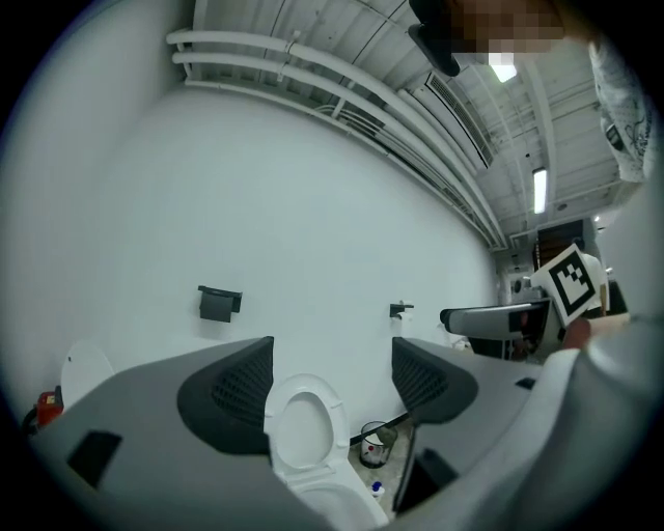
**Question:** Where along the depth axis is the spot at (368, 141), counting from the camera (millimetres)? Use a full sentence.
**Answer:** The distance between the lens and the spot at (368, 141) is 1198 mm.

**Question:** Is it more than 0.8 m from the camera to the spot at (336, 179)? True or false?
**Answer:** true

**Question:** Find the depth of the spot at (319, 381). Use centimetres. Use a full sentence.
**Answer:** The spot at (319, 381) appears at a camera distance of 52.0 cm.

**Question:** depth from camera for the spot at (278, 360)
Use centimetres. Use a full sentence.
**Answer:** Along the camera's viewing axis, the spot at (278, 360) is 69.3 cm out.

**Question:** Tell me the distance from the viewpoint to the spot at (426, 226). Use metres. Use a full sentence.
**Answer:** The spot at (426, 226) lies at roughly 1.551 m from the camera.

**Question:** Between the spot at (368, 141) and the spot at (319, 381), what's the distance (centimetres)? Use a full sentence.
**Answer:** The segment joining the spot at (368, 141) and the spot at (319, 381) has a length of 176.4 cm.

